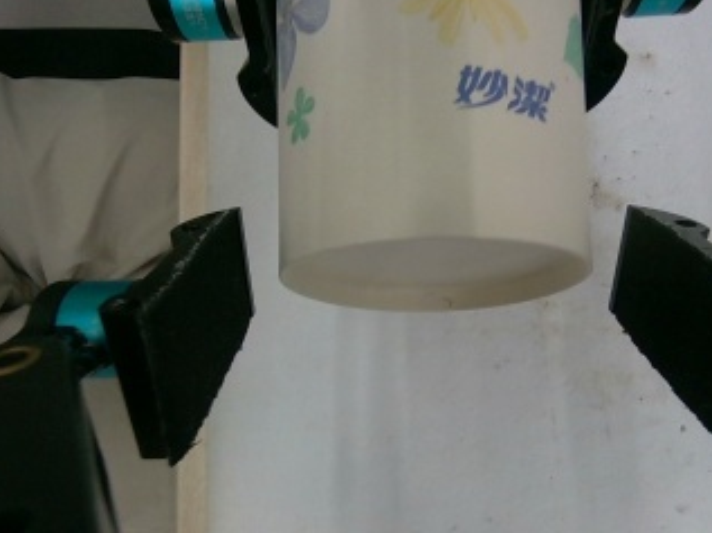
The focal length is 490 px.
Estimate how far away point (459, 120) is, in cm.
7.6
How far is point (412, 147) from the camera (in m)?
0.075
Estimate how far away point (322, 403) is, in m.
0.201
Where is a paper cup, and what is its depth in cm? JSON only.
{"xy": [436, 187], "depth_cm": 7.4}
